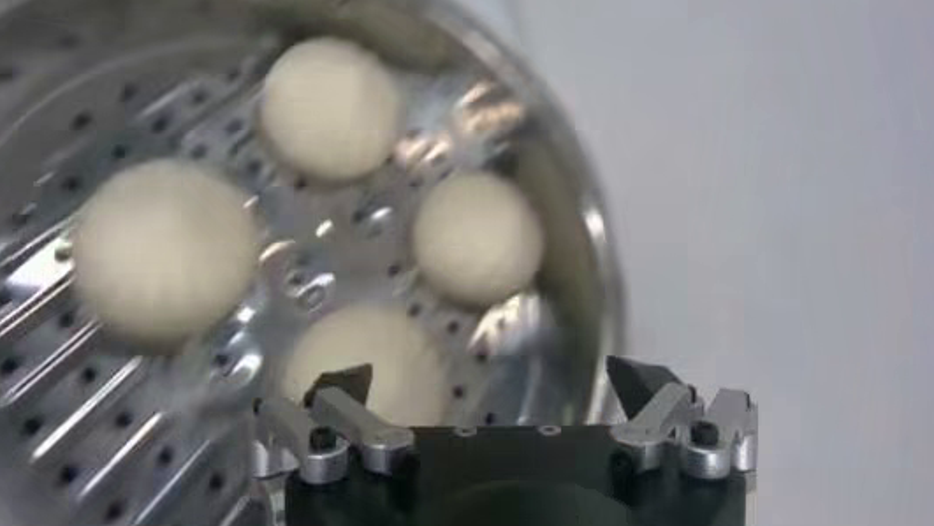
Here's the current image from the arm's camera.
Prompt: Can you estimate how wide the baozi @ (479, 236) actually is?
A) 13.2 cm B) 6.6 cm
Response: B)

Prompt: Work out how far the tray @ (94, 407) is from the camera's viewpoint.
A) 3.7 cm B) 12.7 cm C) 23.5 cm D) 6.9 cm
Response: C)

